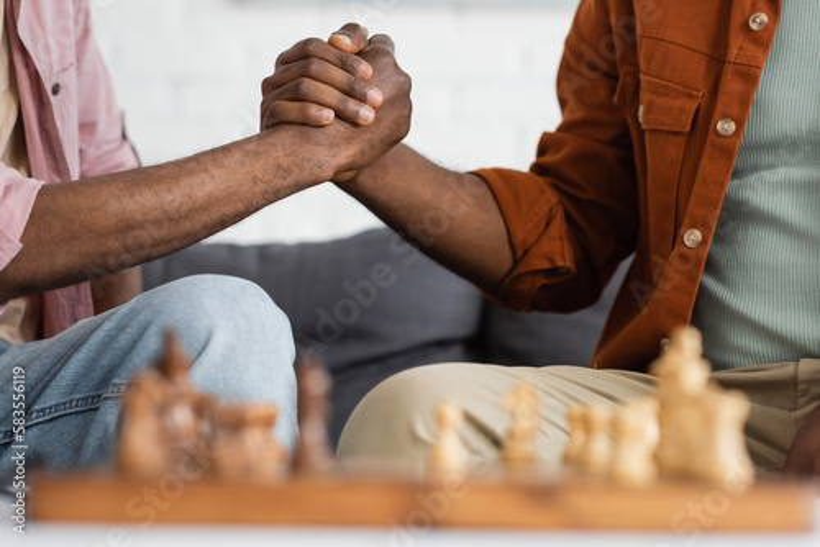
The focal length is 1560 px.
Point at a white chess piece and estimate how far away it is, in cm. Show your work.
Location: (635, 443)
Edge pixels: (632, 485), (640, 398)
Apparent span = √((640 − 632)² + (485 − 398)²) = 87 px
Physical span ≈ 4.4 cm
Distance = focal length × physical span ÷ apparent span = 1560 × 4.4 ÷ 87 = 78.9 cm
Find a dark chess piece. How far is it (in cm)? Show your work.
Location: (164, 418)
Edge pixels: (150, 477), (181, 346)
Apparent span = √((181 − 150)² + (477 − 346)²) = 135 px
Physical span ≈ 6.9 cm
Distance = focal length × physical span ÷ apparent span = 1560 × 6.9 ÷ 135 = 79.7 cm
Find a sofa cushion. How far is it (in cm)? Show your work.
Location: (351, 305)
Edge pixels: (151, 262), (476, 334)
Apparent span = √((476 − 151)² + (334 − 262)²) = 333 px
Physical span ≈ 36.0 cm
Distance = focal length × physical span ÷ apparent span = 1560 × 36.0 ÷ 333 = 168.6 cm
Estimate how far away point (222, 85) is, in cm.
196.1
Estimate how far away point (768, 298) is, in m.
1.171
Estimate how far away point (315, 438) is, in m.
0.797
